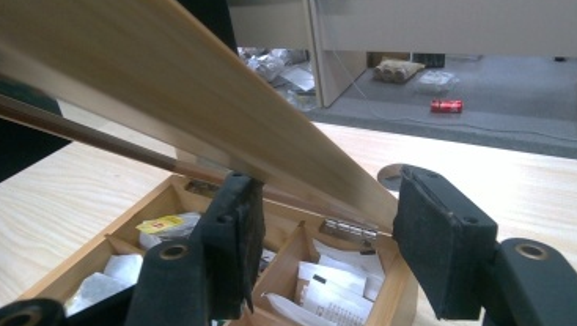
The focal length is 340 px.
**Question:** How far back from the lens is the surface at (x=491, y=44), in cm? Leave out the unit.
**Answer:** 132.0

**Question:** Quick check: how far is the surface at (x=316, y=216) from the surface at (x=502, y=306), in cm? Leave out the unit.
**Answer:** 17.9

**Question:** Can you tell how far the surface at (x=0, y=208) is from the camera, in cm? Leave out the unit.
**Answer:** 46.6

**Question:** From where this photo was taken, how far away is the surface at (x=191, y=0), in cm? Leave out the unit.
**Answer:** 116.8

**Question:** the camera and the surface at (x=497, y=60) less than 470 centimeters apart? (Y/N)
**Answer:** Y.

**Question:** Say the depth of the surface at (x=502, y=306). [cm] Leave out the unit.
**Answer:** 6.3

